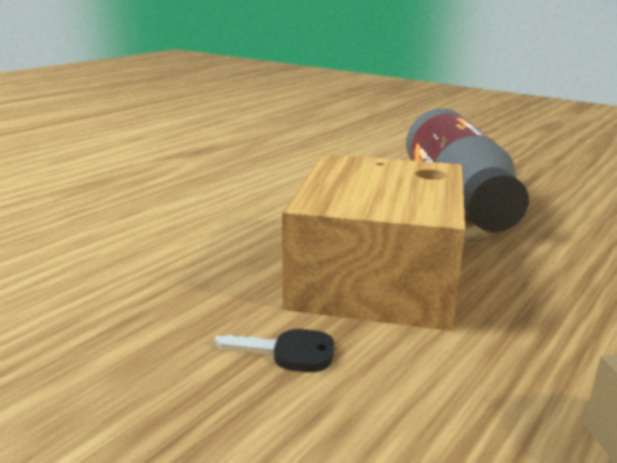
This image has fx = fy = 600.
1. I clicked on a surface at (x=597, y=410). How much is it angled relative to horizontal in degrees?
90 degrees
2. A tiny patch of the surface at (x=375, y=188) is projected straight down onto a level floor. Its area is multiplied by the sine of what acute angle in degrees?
90 degrees
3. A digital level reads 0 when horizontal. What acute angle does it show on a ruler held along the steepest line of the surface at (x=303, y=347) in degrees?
0 degrees
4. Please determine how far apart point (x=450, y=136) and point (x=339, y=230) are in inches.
6 inches
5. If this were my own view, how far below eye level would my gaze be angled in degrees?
24 degrees
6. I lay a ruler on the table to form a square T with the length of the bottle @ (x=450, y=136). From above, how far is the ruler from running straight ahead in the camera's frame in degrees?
87 degrees
